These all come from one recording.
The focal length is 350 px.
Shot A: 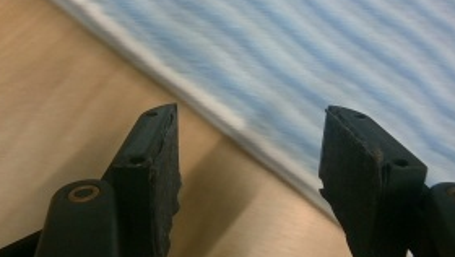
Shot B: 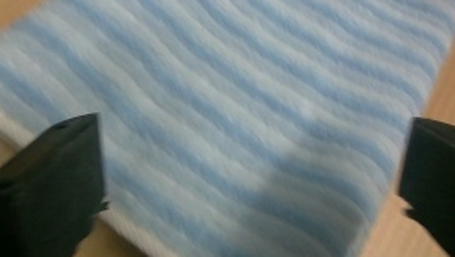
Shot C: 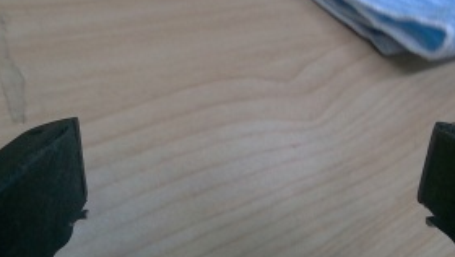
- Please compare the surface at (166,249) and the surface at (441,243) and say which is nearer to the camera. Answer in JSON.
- {"answer": "surface at (166,249)"}
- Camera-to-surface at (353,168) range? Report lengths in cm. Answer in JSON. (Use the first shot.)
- {"answer_cm": 8.5}
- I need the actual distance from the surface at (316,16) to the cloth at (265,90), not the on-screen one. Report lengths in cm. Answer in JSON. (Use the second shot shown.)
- {"answer_cm": 5.4}
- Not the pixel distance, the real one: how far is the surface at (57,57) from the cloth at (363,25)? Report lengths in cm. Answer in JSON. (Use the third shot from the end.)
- {"answer_cm": 14.3}
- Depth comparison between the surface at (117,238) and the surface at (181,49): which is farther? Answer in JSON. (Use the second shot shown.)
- {"answer": "surface at (181,49)"}
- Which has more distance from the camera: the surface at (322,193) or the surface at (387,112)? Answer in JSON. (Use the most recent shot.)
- {"answer": "surface at (387,112)"}
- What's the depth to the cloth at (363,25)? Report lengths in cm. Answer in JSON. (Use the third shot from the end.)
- {"answer_cm": 17.7}
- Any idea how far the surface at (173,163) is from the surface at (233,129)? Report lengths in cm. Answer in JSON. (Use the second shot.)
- {"answer_cm": 2.7}
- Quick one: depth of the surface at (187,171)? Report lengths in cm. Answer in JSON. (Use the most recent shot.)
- {"answer_cm": 14.0}
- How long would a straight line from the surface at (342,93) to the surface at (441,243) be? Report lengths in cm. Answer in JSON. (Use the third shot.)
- {"answer_cm": 8.0}
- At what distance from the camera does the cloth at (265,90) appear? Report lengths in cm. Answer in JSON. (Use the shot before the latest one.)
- {"answer_cm": 14.9}
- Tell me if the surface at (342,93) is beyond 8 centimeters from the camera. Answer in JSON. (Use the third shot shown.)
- {"answer": true}
